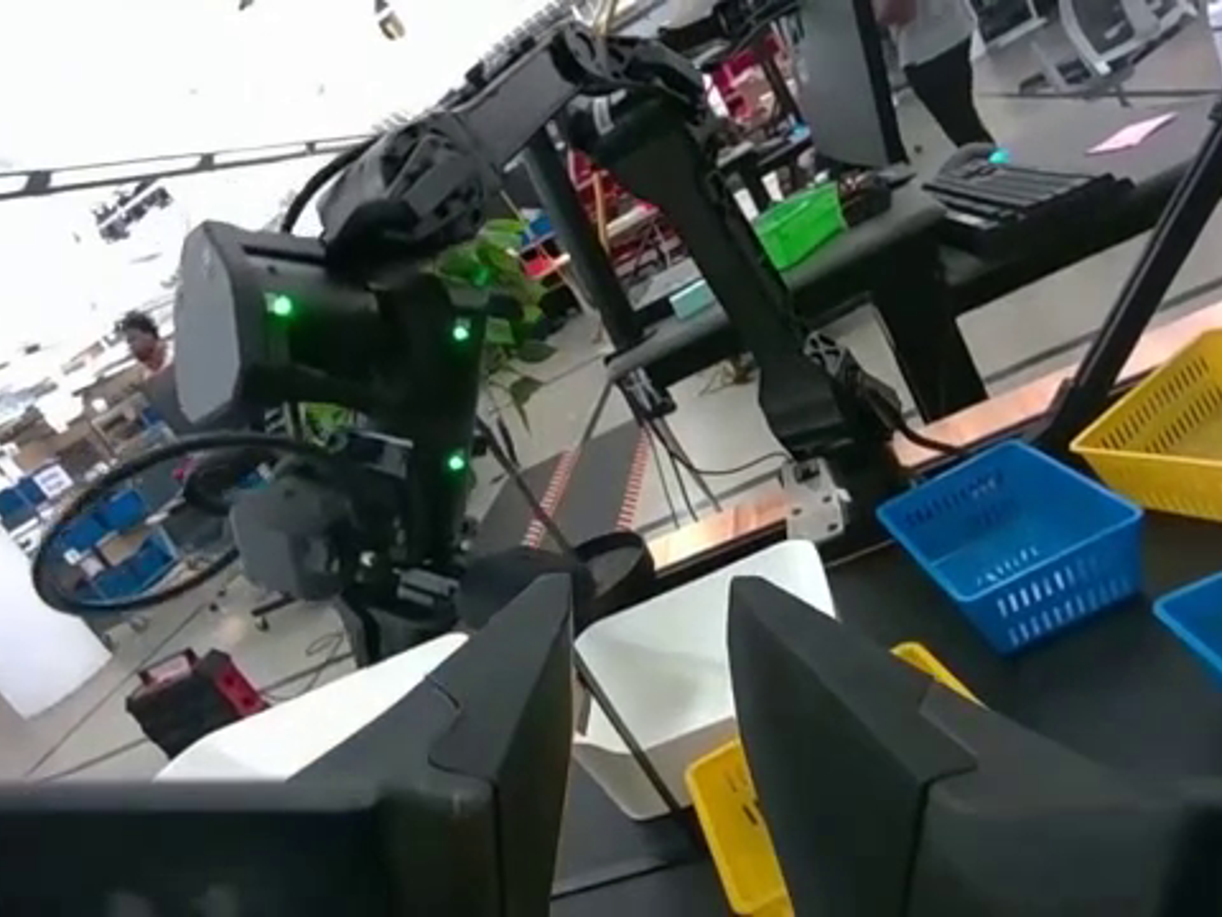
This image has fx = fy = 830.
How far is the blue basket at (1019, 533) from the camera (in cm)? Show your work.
True size ~ 12.8 cm
Opposite edges: (941, 582), (1116, 494)
Size in pixels = sqrt((1116 - 941)**2 + (582 - 494)**2) = 196 px
Distance from the camera = focal length * true size / size in pixels = 830 * 12.8 / 196 = 54.2 cm
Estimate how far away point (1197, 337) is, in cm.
56.5
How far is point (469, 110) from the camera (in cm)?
40.7
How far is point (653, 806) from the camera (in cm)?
52.3
